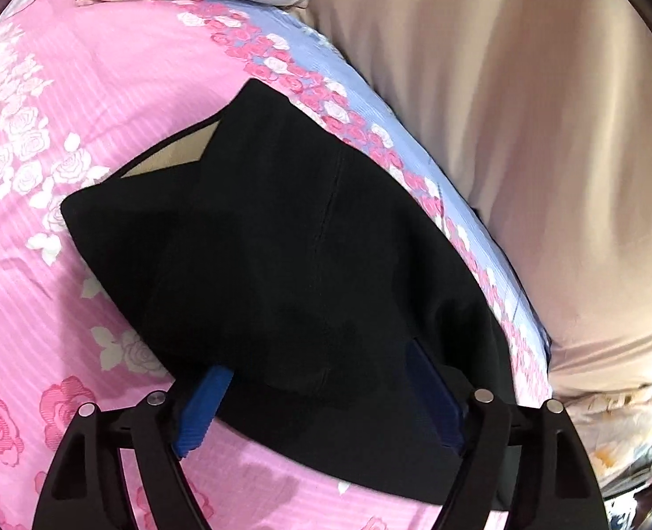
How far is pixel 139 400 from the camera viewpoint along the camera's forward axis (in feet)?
0.274

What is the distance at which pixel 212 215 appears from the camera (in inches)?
4.54

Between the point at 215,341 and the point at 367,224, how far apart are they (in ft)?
0.413

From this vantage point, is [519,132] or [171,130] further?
[519,132]

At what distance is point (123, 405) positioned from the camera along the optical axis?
0.254 feet

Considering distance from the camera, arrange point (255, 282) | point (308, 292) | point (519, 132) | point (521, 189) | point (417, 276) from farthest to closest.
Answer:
1. point (521, 189)
2. point (519, 132)
3. point (417, 276)
4. point (308, 292)
5. point (255, 282)

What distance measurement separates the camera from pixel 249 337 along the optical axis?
4.42 inches

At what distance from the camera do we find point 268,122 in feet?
0.488

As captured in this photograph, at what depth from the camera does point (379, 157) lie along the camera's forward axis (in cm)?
28.8

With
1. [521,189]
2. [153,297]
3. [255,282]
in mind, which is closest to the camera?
[153,297]

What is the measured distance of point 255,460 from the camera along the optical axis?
0.340ft

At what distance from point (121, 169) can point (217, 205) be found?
0.061 metres

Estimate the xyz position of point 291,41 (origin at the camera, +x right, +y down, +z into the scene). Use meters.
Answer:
(-0.045, -0.313, 0.282)

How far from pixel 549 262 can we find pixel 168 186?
521 millimetres

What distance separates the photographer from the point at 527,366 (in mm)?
428

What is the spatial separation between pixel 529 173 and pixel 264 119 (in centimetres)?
35.5

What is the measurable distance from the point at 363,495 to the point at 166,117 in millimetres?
276

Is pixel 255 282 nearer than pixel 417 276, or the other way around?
pixel 255 282

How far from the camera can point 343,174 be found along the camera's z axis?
7.14 inches

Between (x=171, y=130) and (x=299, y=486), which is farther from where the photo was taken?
(x=171, y=130)

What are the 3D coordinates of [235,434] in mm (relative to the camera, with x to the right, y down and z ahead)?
(-42, 79, 104)

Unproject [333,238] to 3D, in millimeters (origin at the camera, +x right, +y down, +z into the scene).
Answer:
(5, -16, 166)

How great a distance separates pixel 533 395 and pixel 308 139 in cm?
67.9
